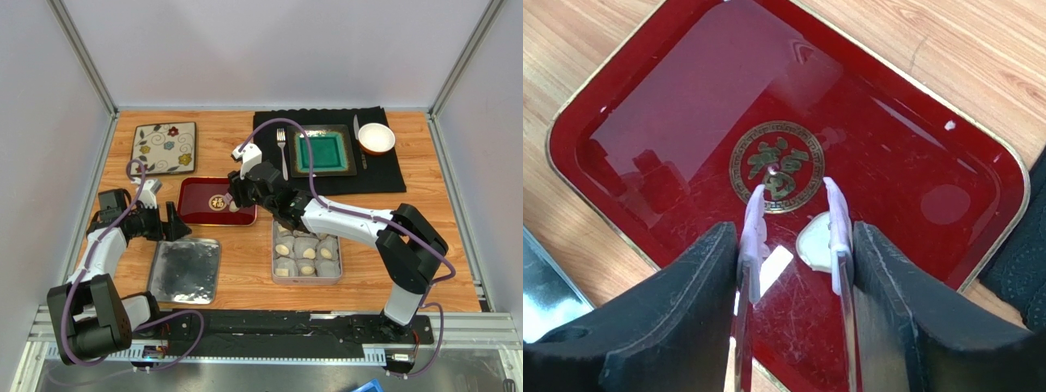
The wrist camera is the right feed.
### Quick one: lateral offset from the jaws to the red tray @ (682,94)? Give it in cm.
7 centimetres left

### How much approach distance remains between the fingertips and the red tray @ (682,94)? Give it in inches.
approx. 6 inches

